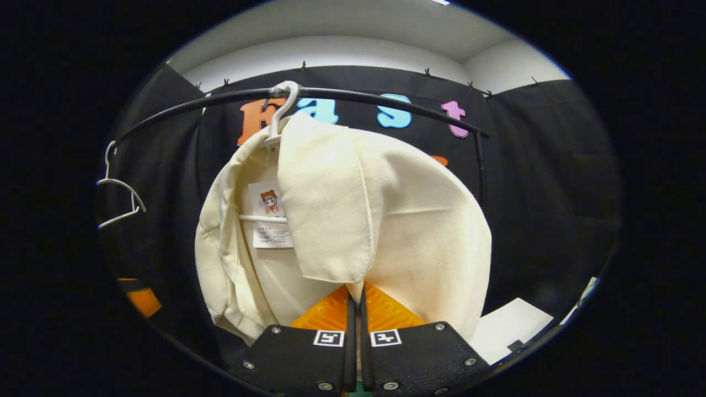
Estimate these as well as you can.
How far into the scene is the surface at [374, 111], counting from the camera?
Roughly 80.1 centimeters.
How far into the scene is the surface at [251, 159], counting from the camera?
Roughly 19.6 centimeters.
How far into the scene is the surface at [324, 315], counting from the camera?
Roughly 8.8 centimeters.
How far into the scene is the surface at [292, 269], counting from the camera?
Roughly 20.6 centimeters.
